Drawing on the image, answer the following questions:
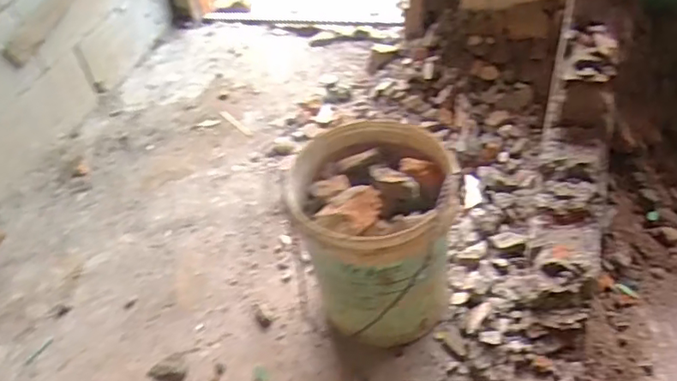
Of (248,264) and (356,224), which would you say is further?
(248,264)

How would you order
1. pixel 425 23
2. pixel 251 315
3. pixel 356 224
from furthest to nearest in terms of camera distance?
pixel 425 23, pixel 251 315, pixel 356 224

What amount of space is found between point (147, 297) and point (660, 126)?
4.371ft

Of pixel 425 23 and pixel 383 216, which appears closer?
pixel 383 216

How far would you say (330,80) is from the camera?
66.34 inches

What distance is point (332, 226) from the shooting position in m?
0.942

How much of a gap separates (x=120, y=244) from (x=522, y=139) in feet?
3.366

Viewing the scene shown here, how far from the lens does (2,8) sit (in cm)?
135.3

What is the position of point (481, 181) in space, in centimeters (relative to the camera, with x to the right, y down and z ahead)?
(34.3, -2.2, 138.3)

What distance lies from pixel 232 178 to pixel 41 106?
54.5cm

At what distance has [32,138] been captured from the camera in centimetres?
149.9

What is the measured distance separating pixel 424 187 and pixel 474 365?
0.361 metres

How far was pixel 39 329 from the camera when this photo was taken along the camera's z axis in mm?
1241

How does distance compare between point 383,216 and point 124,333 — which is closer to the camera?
point 383,216

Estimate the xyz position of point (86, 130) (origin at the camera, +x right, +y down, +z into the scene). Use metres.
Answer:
(-0.709, -0.167, 1.616)

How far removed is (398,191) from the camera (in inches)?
39.53

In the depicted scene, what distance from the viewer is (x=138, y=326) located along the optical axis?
1.231 m

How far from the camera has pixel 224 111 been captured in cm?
163.5

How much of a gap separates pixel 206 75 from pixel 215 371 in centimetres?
91.6

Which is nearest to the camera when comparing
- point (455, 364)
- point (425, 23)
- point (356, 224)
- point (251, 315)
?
point (356, 224)

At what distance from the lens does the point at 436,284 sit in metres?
1.093

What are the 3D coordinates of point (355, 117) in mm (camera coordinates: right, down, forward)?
(46, -199, 1577)

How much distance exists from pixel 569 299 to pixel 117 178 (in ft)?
3.658
